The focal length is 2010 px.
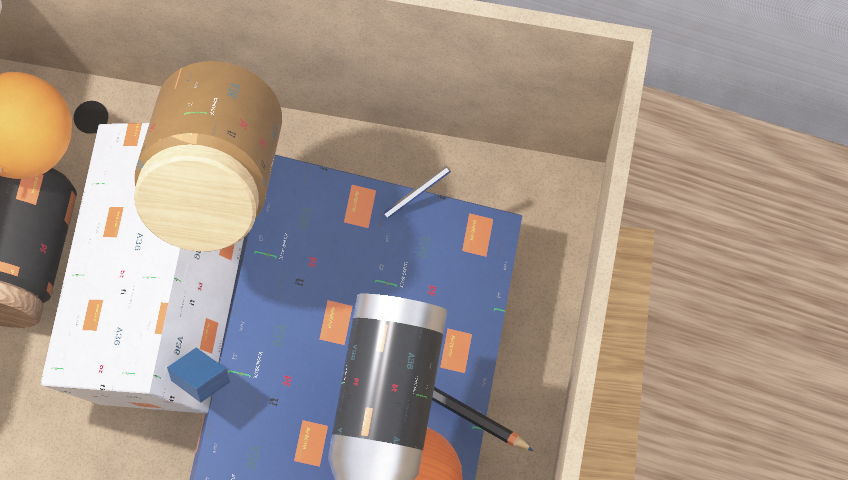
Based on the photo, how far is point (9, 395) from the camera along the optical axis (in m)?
1.409

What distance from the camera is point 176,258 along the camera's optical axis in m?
1.297

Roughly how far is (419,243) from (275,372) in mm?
135

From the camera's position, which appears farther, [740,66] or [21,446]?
[740,66]

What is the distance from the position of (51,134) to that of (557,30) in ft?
1.122

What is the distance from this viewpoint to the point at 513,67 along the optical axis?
1.329 meters

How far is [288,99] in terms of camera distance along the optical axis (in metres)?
1.459

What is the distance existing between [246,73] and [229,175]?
0.092 metres

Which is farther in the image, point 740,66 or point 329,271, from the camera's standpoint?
point 740,66

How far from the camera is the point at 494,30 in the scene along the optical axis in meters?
1.279

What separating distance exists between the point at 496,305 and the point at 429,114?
15.5 cm

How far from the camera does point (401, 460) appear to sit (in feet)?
3.949

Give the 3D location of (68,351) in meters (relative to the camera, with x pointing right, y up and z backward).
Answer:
(-0.234, -0.074, -1.327)

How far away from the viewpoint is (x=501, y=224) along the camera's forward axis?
139.0cm

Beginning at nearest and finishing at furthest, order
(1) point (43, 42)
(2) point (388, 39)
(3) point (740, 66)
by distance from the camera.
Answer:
(2) point (388, 39) < (1) point (43, 42) < (3) point (740, 66)

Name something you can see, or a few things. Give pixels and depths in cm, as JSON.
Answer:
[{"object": "coin", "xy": [90, 116], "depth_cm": 147.2}]

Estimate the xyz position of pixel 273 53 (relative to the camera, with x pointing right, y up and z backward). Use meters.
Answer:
(-0.103, 0.128, -1.382)

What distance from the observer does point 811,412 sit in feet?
4.621
